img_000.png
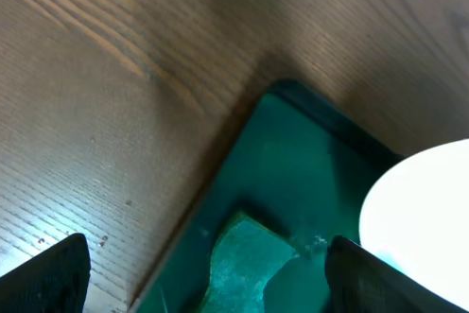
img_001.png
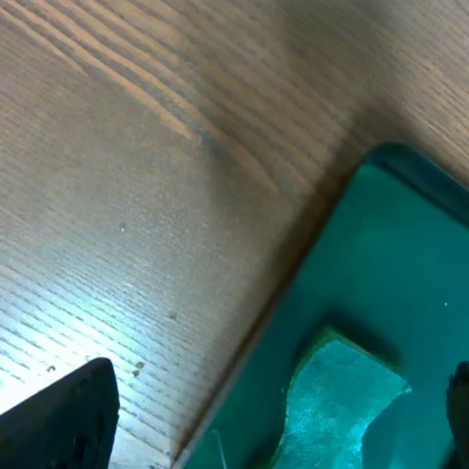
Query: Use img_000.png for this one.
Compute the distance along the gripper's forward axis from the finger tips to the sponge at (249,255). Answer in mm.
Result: 125 mm
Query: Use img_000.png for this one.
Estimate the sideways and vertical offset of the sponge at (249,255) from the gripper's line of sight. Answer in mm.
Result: right: 36 mm, down: 132 mm
